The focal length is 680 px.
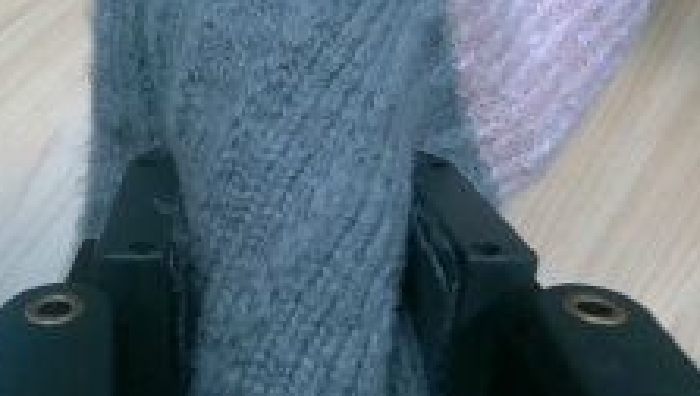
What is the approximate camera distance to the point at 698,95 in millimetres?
327

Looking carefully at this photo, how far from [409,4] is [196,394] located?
0.063 m

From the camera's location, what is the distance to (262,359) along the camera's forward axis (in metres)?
0.083

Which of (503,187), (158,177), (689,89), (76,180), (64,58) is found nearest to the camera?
(158,177)

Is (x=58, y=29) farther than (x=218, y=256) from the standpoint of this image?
Yes

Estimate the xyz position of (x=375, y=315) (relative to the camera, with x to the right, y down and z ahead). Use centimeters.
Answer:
(0.3, 1.5, 8.8)

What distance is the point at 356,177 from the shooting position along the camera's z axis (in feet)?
0.297

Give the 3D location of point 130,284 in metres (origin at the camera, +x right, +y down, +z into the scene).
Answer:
(-0.026, 0.010, 0.077)

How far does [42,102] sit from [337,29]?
21.0 cm

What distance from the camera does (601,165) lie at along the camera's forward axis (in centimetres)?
30.0

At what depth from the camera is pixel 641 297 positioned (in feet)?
0.903

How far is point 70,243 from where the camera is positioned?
0.787ft

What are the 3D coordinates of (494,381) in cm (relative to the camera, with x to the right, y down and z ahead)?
(1.7, 2.3, 8.7)

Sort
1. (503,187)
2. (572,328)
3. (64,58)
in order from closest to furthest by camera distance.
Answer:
1. (572,328)
2. (503,187)
3. (64,58)

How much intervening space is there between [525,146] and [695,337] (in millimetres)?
178

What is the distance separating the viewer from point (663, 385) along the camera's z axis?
0.069 meters

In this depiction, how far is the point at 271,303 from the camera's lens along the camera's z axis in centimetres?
8.5

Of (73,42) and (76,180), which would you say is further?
(73,42)

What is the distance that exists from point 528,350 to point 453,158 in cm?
5.2

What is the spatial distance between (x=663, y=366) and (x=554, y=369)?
0.033 ft

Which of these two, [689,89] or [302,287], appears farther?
[689,89]

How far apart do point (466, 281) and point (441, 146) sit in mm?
43

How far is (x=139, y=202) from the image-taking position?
0.298ft
